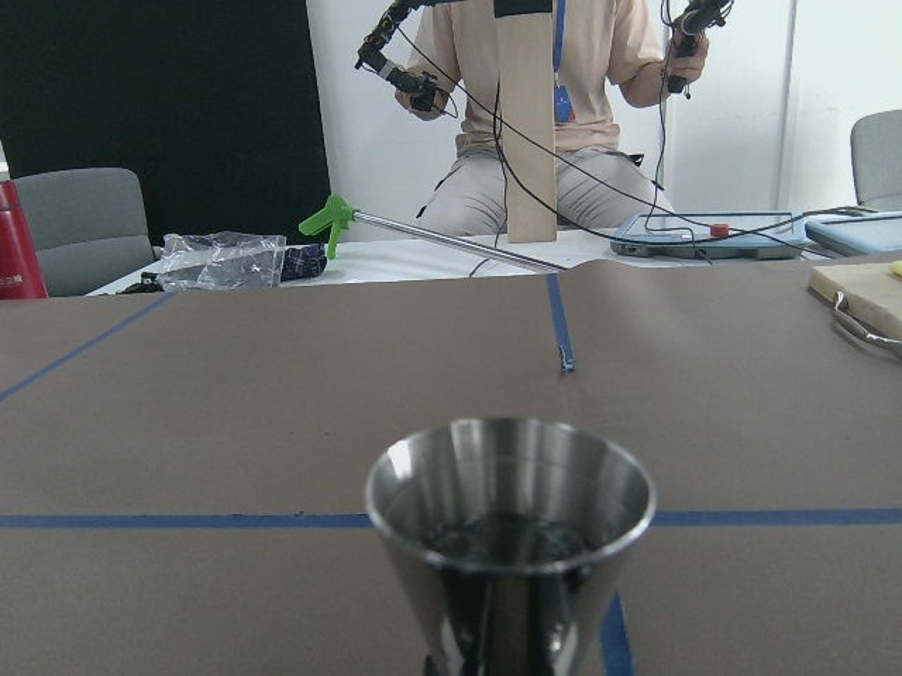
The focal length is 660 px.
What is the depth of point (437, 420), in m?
0.39
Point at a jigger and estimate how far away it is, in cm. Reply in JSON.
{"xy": [509, 520], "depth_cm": 19.5}
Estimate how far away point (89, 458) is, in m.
0.38
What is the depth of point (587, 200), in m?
1.49
